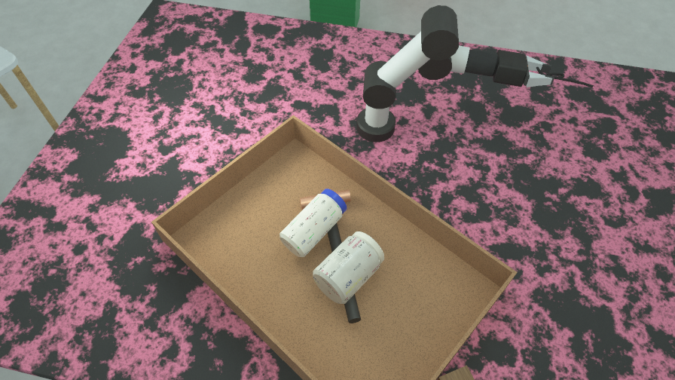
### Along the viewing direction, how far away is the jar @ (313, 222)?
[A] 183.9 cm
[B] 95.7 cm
B

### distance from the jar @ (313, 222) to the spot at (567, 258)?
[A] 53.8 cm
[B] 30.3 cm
A

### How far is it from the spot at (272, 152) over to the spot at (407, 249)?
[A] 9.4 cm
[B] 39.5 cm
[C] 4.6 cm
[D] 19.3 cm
B

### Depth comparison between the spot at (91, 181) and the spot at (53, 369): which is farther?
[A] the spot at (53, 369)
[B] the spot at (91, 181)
B

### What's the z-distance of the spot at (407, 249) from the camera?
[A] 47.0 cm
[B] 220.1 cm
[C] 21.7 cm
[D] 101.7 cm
D

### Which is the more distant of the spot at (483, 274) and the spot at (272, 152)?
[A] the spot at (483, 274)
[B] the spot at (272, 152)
B

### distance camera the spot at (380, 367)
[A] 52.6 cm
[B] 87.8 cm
B

